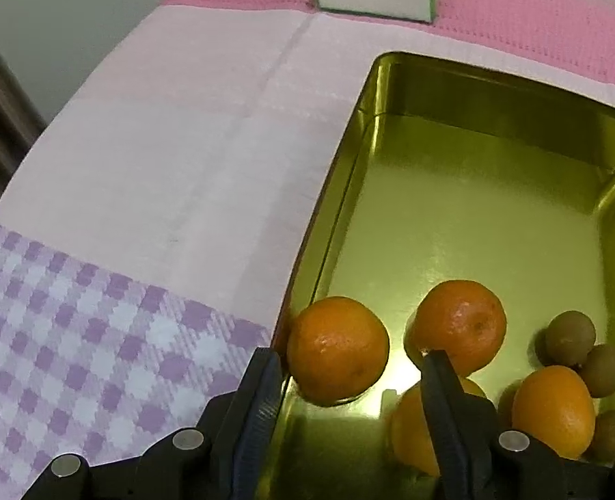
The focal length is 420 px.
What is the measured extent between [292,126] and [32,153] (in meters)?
0.20

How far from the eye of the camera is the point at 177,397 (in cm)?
17.4

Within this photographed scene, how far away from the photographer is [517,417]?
0.457 feet

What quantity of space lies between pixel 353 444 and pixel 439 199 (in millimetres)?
128

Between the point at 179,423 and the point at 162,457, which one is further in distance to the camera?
the point at 179,423

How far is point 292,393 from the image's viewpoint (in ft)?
0.56

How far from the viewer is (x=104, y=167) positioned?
9.55 inches

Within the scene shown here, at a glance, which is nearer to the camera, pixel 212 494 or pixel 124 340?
pixel 212 494

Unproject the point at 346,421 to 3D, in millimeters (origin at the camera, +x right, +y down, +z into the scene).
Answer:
(15, 71, 163)

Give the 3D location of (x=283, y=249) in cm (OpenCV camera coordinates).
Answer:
(-1.1, 0.0, 20.3)

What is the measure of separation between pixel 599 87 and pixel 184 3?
367 mm

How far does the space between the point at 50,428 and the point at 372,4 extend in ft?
1.16

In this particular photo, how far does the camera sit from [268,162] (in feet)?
0.75

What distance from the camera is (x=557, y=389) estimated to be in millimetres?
133

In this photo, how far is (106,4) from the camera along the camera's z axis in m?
0.52

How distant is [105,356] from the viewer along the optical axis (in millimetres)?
185

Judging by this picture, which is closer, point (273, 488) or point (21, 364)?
point (273, 488)

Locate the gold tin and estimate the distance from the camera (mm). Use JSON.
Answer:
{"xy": [484, 198], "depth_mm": 207}
